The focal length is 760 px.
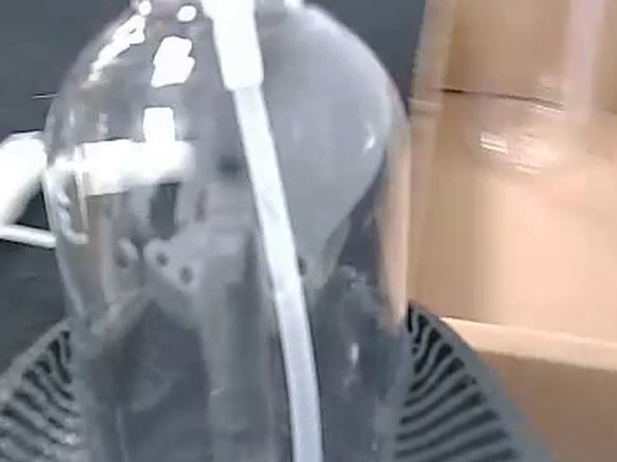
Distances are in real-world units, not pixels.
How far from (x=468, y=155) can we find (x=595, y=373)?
5.43 inches

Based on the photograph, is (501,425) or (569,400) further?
(569,400)

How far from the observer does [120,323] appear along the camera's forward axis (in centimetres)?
12.5

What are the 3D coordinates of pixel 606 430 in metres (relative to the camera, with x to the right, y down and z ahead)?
(0.075, 0.050, 0.200)

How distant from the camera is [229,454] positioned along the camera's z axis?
0.132 meters

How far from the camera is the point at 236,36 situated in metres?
0.107

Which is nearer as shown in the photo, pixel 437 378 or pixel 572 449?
pixel 437 378

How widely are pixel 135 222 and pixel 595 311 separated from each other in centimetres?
18.9

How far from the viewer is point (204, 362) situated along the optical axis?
4.90 inches

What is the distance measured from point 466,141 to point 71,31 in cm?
18.6

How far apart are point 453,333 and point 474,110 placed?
18.8 centimetres

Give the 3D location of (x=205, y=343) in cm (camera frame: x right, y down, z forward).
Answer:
(-1.6, 1.8, 12.3)

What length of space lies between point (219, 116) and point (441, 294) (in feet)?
0.536

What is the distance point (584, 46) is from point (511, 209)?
6.5 cm

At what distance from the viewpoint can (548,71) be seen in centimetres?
29.0

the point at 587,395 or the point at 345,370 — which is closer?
the point at 345,370

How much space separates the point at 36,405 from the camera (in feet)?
0.424

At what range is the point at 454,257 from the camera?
0.272 metres

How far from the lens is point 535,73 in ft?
0.960

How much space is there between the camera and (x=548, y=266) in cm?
27.0

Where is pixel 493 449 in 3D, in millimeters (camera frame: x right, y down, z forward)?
(28, 33, 121)
